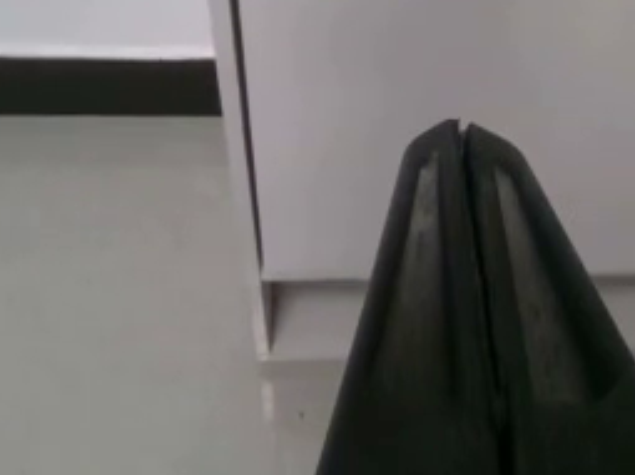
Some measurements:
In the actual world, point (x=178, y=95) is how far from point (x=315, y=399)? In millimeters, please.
324 mm
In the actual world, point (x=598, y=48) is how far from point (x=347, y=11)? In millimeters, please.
134 mm
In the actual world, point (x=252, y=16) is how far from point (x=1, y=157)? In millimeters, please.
498 mm
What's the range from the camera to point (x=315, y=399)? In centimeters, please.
69.3 cm
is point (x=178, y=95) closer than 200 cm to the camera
Yes
